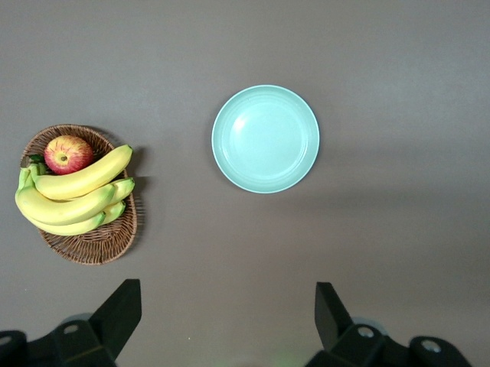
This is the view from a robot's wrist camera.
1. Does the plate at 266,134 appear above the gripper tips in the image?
Yes.
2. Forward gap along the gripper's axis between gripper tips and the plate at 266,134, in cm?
41.1 centimeters.
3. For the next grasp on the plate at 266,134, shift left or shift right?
Right.
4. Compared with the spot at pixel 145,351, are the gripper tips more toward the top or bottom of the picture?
Top.
